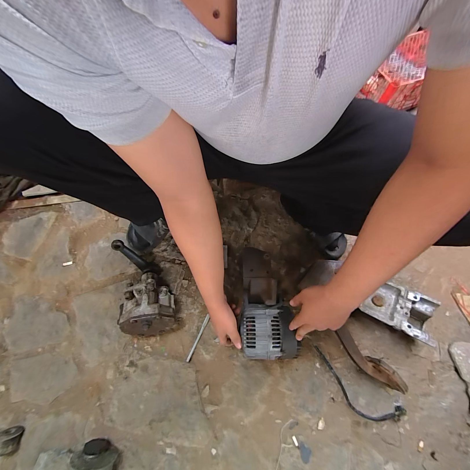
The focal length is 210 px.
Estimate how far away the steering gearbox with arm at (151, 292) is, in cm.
59.4
